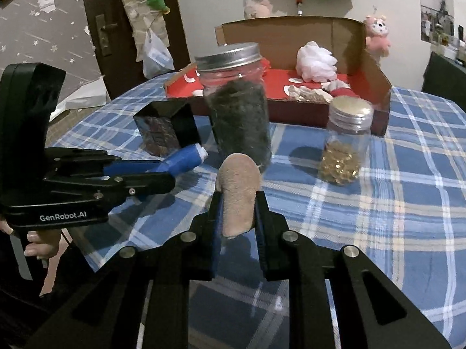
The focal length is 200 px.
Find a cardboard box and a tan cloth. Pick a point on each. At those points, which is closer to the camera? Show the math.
Cardboard box: pixel (281, 36), depth: about 42.7 cm
Tan cloth: pixel (238, 180), depth: about 11.7 cm
Comparison: 11.7 < 42.7
Closer: tan cloth
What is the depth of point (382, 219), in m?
0.133
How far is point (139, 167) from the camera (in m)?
0.166
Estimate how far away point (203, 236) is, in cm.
8.0
